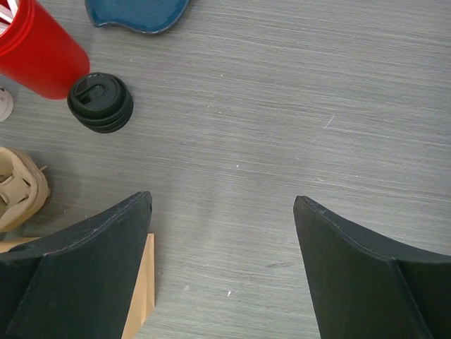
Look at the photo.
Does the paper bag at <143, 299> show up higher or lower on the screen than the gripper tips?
Lower.
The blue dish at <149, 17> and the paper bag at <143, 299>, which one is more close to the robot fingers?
The paper bag.
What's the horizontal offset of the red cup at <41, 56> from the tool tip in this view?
242 millimetres left.
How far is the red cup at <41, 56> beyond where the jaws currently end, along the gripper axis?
259 millimetres.
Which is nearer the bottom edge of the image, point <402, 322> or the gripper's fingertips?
Point <402, 322>.
